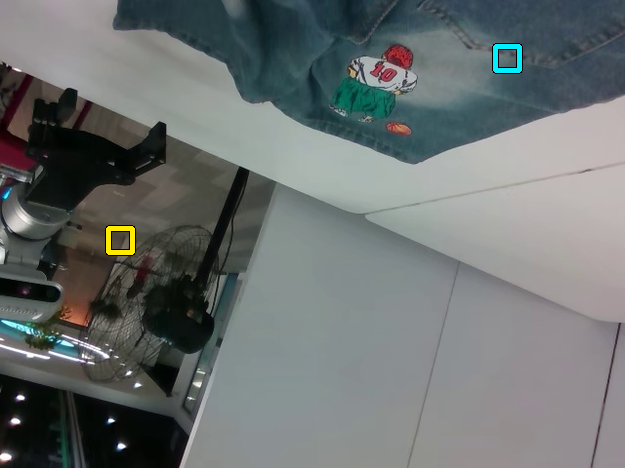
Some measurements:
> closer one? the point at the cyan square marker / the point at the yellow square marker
The point at the cyan square marker
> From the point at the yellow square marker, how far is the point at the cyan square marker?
185.8 inches
